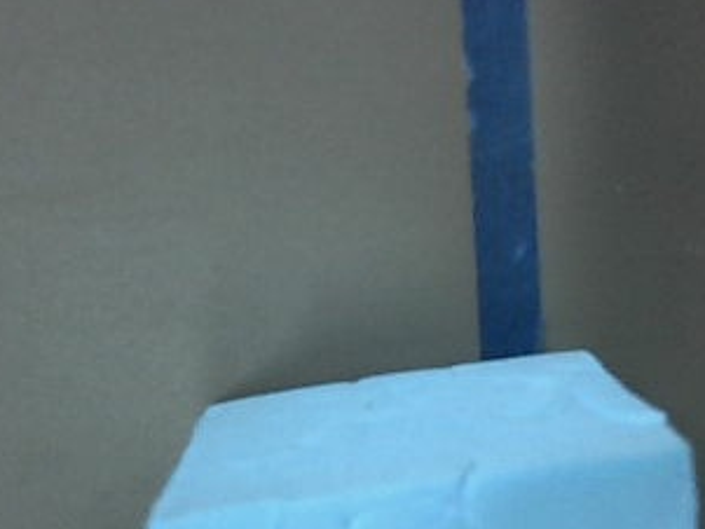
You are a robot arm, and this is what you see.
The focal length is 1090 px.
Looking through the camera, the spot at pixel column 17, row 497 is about 0.177 m away.
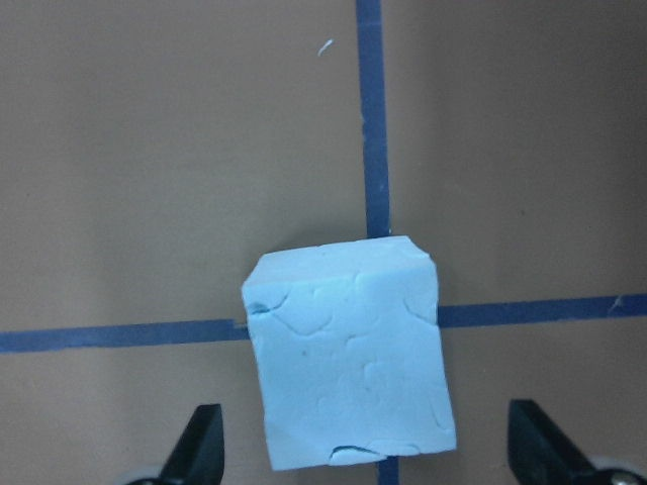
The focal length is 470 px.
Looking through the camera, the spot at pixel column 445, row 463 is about 0.214 m away.
